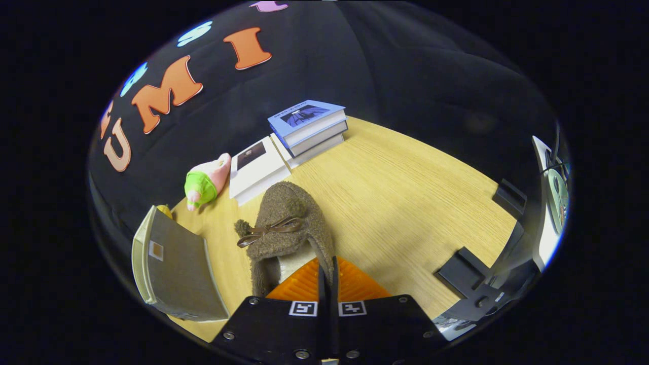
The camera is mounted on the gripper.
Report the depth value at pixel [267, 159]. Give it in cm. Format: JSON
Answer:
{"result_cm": 41.7}
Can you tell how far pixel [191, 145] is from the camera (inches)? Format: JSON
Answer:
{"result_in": 20.9}
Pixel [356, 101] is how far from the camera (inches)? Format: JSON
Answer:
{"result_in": 28.7}
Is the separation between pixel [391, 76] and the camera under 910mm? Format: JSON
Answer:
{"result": true}
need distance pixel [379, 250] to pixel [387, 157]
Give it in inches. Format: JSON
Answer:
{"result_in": 8.8}
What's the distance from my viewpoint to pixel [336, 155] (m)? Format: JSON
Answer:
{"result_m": 0.390}
